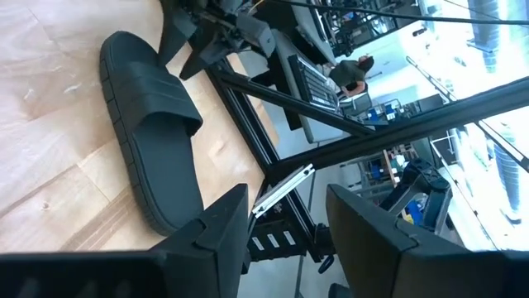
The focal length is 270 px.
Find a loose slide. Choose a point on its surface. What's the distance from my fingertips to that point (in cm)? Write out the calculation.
Where the fingertips would meet: pixel (291, 198), depth: about 11.0 cm
Loose slide: pixel (158, 141), depth: about 30.3 cm
Forward = object depth - fingertip depth = 30.3 - 11.0 = 19.3 cm
Right of the fingertips: about -13.3 cm
Down from the fingertips: about -3.1 cm
Total distance = sqrt(forward^2 + right^2 + down^2) = sqrt(19.3^2 + (-13.3)^2 + (-3.1)^2) = 23.6 cm
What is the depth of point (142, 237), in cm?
28.0
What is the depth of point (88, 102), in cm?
27.4
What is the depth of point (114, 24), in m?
0.336
